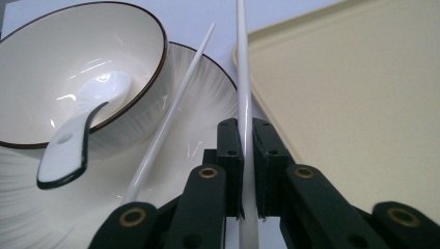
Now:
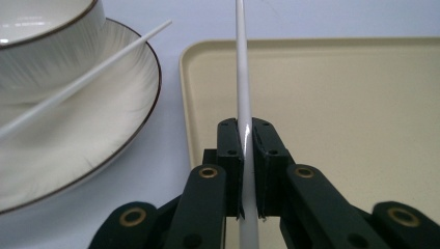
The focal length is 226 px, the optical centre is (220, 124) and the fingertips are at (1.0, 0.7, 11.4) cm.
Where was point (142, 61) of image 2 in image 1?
[206, 75]
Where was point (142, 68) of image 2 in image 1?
[208, 81]
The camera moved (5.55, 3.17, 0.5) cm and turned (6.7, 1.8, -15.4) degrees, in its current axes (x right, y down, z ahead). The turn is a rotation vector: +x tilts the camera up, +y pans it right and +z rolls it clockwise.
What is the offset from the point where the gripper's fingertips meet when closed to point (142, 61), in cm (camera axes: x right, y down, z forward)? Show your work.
In image 1: (206, 75)
Lens distortion: small
Without the rotation = (206, 75) rotated by (-6.7, -1.8, 15.4) degrees = (209, 99)
Shift in x = 209 - 142 = 67 px
Pixels from centre = 209 - 220 = -11 px
Depth = (focal length × move right - pixels from centre × move ahead) / shift = (226 × 5.55 - (-11) × 0.5) / 67 = (1254.3 - (-5.5)) / 67 = 1259.8 / 67 = 18.8 cm
Right of the camera = (x - centre x) × depth / focal length = (142 - 220) × 18.8 / 226 = -6.5 cm
Down from the camera = (y - centre y) × depth / focal length = (61 - 124) × 18.8 / 226 = -5.2 cm
From the fingertips = (right, down, depth) - fingertips = (-6.5, -5.2, 18.8) - (1.0, 0.7, 11.4) = (-7.5, -5.9, 7.4) cm
Would closing now pinch that exact spot? no
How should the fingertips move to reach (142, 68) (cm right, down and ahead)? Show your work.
In image 1: (208, 81)
Lens distortion: small
Without the rotation = (208, 81) rotated by (-6.7, -1.8, 15.4) degrees = (209, 105)
Shift in x = 209 - 142 = 67 px
Pixels from centre = 209 - 220 = -11 px
Depth = (focal length × move right - pixels from centre × move ahead) / shift = (226 × 5.55 - (-11) × 0.5) / 67 = (1254.3 - (-5.5)) / 67 = 1259.8 / 67 = 18.8 cm
Right of the camera = (x - centre x) × depth / focal length = (142 - 220) × 18.8 / 226 = -6.5 cm
Down from the camera = (y - centre y) × depth / focal length = (68 - 124) × 18.8 / 226 = -4.7 cm
From the fingertips = (right, down, depth) - fingertips = (-6.5, -4.7, 18.8) - (1.0, 0.7, 11.4) = (-7.5, -5.4, 7.4) cm
Would closing now pinch that exact spot? no
